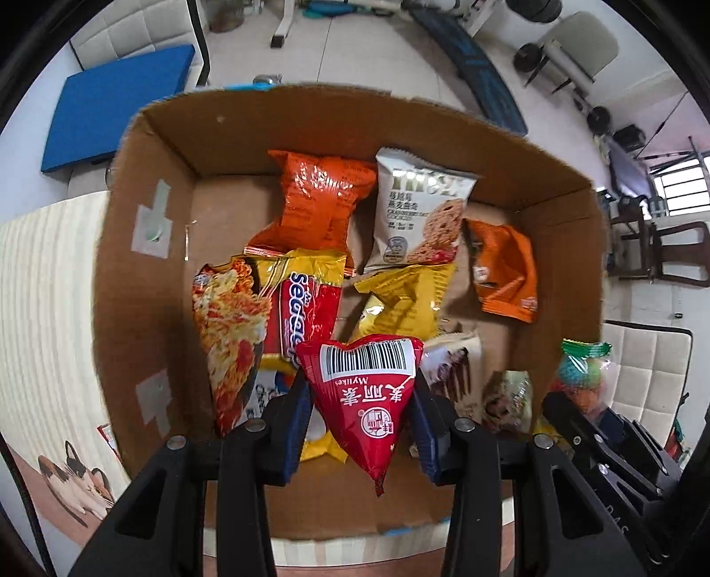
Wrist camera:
From the lens, the surface at [512, 309] is about 8.1 in away.
The camera's distance to the surface at [504, 102] comes out to 37.1 in.
Relative to the camera, the surface at [333, 464] sits at a depth of 7.7 in.
The surface at [458, 388] is at a depth of 8.2 in.
Of the surface at [533, 225] and the surface at [246, 314], the lower depth value goes to the surface at [246, 314].
From where the picture was taken, the surface at [345, 382] is about 3.7 in away.
